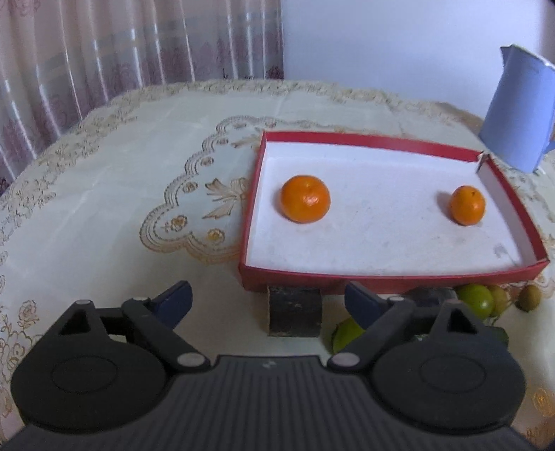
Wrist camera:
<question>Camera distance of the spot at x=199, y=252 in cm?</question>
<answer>21.7</answer>
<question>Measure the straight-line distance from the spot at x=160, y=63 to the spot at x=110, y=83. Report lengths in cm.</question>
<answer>20.3</answer>
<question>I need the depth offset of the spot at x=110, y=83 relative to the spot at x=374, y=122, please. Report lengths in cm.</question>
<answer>24.1</answer>
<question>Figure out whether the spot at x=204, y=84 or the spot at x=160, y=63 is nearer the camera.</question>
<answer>spot at x=204, y=84</answer>
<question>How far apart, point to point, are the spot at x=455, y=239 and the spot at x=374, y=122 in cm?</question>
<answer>25.1</answer>
